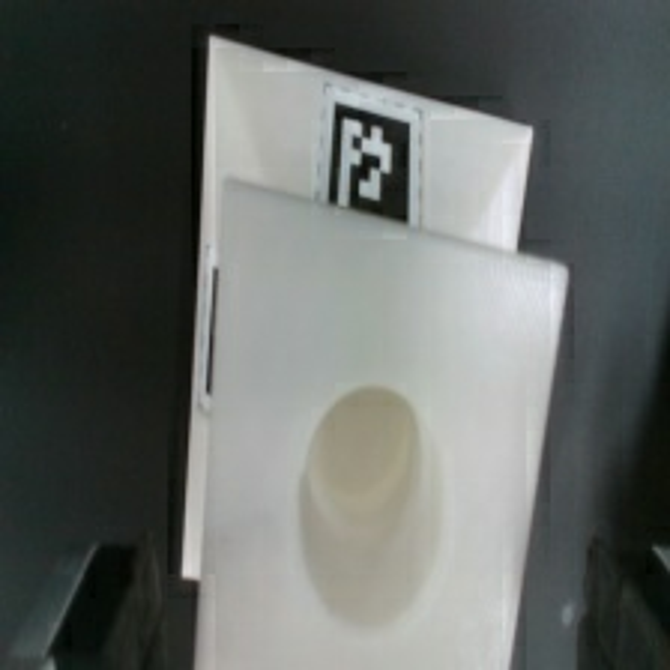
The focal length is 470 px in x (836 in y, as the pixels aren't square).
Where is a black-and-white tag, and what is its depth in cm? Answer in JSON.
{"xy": [372, 148], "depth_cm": 12.1}
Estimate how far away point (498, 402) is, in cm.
7.9
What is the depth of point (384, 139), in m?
0.121
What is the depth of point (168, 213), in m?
0.136
